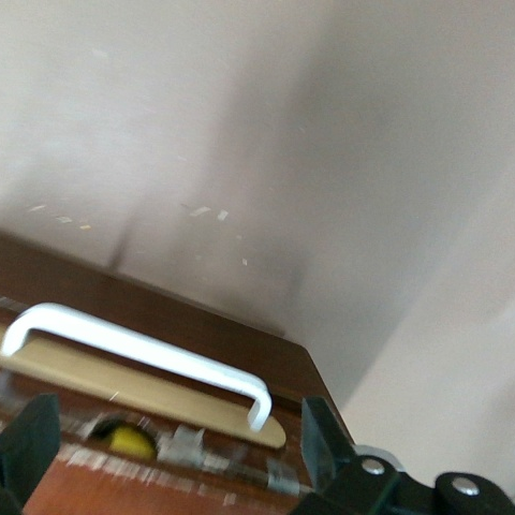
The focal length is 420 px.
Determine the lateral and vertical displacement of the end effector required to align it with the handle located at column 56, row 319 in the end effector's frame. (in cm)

6.9 cm to the left; 2.4 cm up

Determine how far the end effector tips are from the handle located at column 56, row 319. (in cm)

10.1 cm

